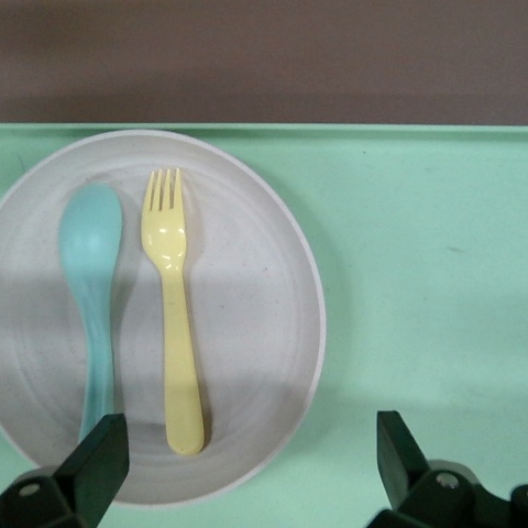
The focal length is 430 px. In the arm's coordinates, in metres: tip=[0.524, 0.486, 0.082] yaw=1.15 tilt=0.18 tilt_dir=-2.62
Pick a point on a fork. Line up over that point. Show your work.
Fork: at (174, 309)
Where the gripper would land: (279, 371)
Gap right in the image ~ -0.056 m
Gap up in the image ~ 0.035 m
Image right, in the arm's axes = (cos(yaw), sin(yaw)) = (cos(1.15), sin(1.15)) = (0.408, 0.913)
Image up, in the arm's axes = (-sin(yaw), cos(yaw)) = (-0.913, 0.408)
Move = gap right * image right + gap up * image up = -0.056 * (0.408, 0.913) + 0.035 * (-0.913, 0.408) = (-0.055, -0.037) m
New position = tip + move = (0.524, 0.486) + (-0.055, -0.037) = (0.469, 0.449) m
Length of the move = sqrt((-0.055)**2 + (-0.037)**2) = 0.066 m
Lined up to begin with (within 0.02 m)? 0.066 >= 0.02, so no
